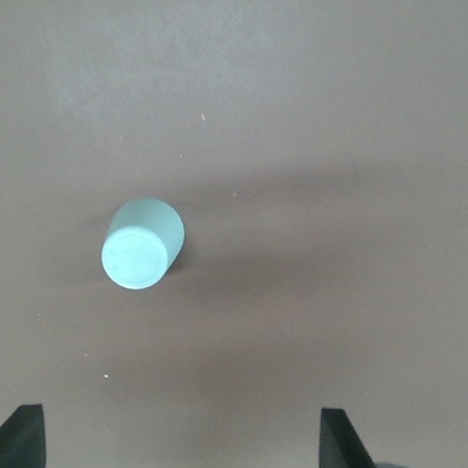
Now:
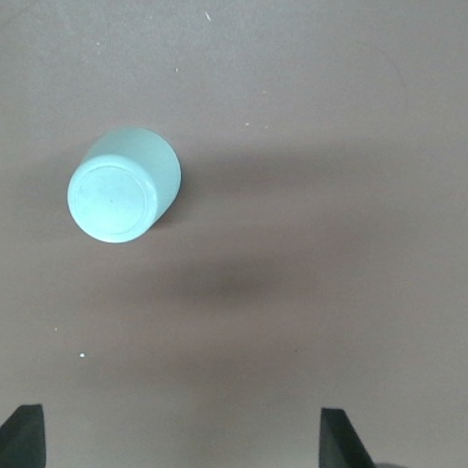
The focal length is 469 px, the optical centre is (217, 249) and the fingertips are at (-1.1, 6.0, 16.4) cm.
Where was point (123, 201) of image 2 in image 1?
[143, 259]
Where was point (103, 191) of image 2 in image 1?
[127, 252]
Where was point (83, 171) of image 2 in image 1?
[113, 238]
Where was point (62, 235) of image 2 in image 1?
[94, 280]
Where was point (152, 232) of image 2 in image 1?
[165, 278]
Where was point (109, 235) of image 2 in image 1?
[132, 284]
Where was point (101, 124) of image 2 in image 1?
[123, 196]
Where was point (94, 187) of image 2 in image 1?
[121, 249]
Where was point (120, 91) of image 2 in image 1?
[137, 171]
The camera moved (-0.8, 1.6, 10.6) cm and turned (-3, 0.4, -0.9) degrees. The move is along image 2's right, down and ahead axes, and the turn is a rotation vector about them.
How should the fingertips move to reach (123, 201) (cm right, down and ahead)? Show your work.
In image 1: (143, 259)
Lens distortion: small
Corrected for the turn = (143, 259) rotated by (3, -0.4, 0.9) degrees = (140, 233)
Disparity in y = 233 - 201 = 32 px
Pixels from centre = 233 - 249 = -16 px
Depth = (focal length × move down - pixels from centre × move ahead) / disparity = (469 × 1.6 - (-16) × 10.6) / 32 = (750.4 - (-169.6)) / 32 = 920 / 32 = 28.8 cm
Right of the camera = (x - centre x) × depth / focal length = (123 - 217) × 28.8 / 469 = -5.8 cm
Down from the camera = (y - centre y) × depth / focal length = (201 - 249) × 28.8 / 469 = -2.9 cm
From the fingertips = (right, down, depth) - fingertips = (-5.8, -2.9, 28.8) - (-1.1, 6.0, 16.4) = (-4.7, -8.9, 12.4) cm
Between the fingers? no
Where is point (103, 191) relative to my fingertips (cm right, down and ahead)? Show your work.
In image 1: (127, 252)
Lens distortion: small
Corrected for the turn = (127, 252) rotated by (3, -0.4, 0.9) degrees = (124, 226)
Disparity in y = 226 - 191 = 35 px
Pixels from centre = 226 - 249 = -23 px
Depth = (focal length × move down - pixels from centre × move ahead) / disparity = (469 × 1.6 - (-23) × 10.6) / 35 = (750.4 - (-243.8)) / 35 = 994.2 / 35 = 28.4 cm
Right of the camera = (x - centre x) × depth / focal length = (103 - 217) × 28.4 / 469 = -6.9 cm
Down from the camera = (y - centre y) × depth / focal length = (191 - 249) × 28.4 / 469 = -3.5 cm
From the fingertips = (right, down, depth) - fingertips = (-6.9, -3.5, 28.4) - (-1.1, 6.0, 16.4) = (-5.8, -9.5, 12.0) cm
Between the fingers? no
